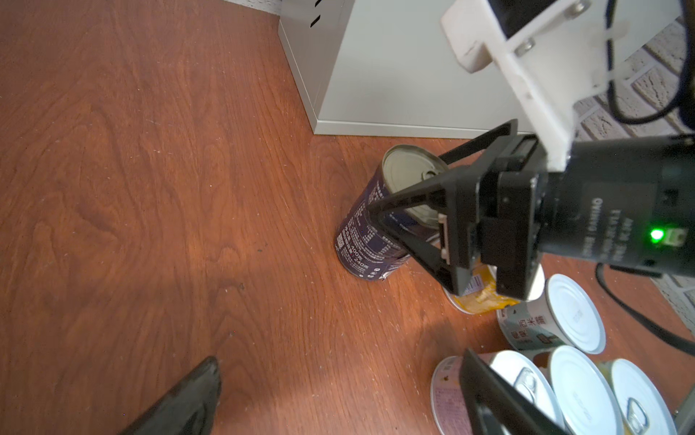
Please report the distance between the lens and the spot at pixel (381, 86). Measure in cm. 29.5
Which is the more faraway one, the yellow short can at (478, 301) or the spot at pixel (387, 257)? yellow short can at (478, 301)
From the camera, how far is the dark navy can at (355, 245) in cm? 22.1
Let me check the distance from the spot at pixel (243, 139) to the yellow short can at (478, 301). Measure in cm. 30.2
What distance is the spot at pixel (243, 139) from the camera at in cm? 27.9
Looking at this photo, would you say the spot at pixel (72, 388) is nearer to the camera than the spot at pixel (93, 274)? yes
Based on this photo, what's the distance between the dark navy can at (355, 245) and the spot at pixel (72, 388) in cm? 20.7
